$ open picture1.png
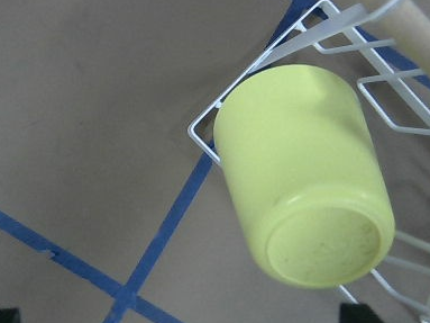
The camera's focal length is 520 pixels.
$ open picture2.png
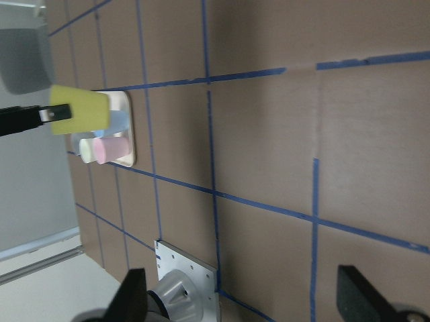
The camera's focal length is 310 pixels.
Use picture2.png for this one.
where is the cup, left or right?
Left.
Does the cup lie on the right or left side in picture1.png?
Right.
